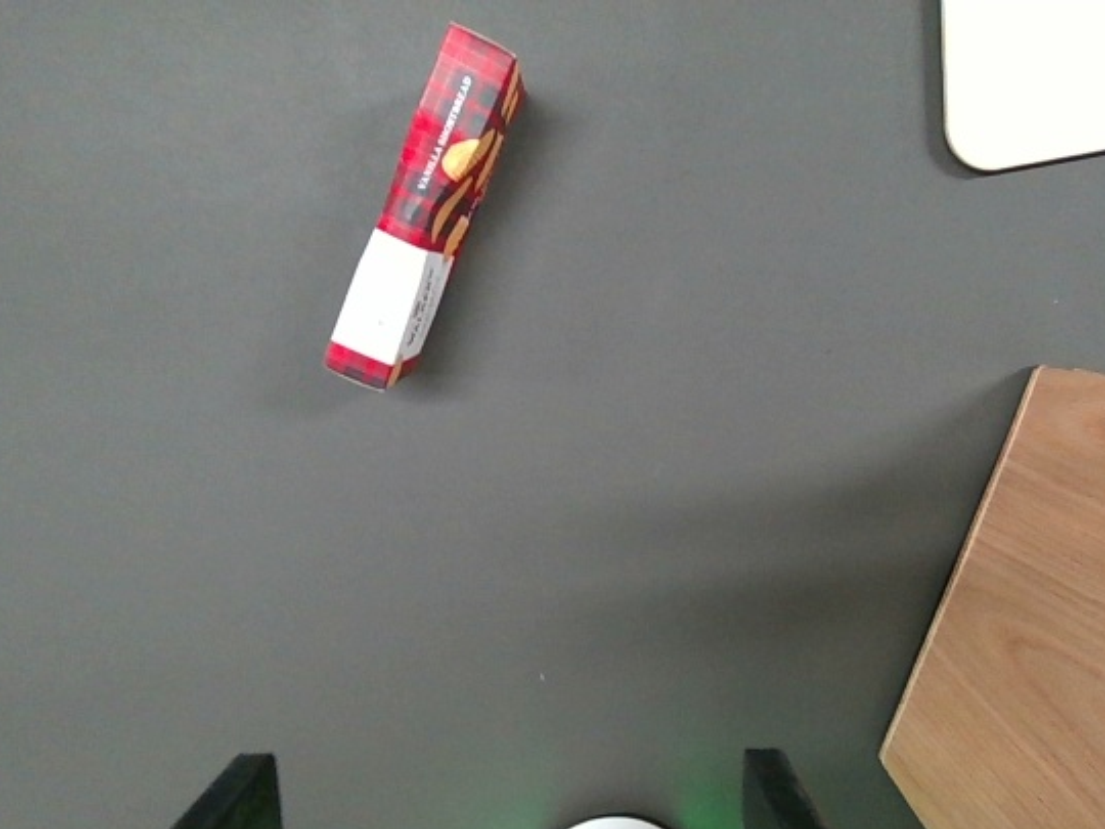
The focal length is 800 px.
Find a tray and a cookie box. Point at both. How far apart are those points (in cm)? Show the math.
Tray: pixel (1071, 84), depth ≈ 53.3 cm
Cookie box: pixel (426, 205), depth ≈ 46.5 cm
Difference in the image plane ≈ 43.6 cm
Depth difference = 53.3 - 46.5 = 6.8 cm
Straight-line distance = sqrt(difference in the image plane^2 + depth difference^2) = sqrt(43.6^2 + 6.8^2) = 44.1 cm
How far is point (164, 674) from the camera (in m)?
0.663
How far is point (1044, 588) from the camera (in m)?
0.517
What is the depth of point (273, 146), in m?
0.543
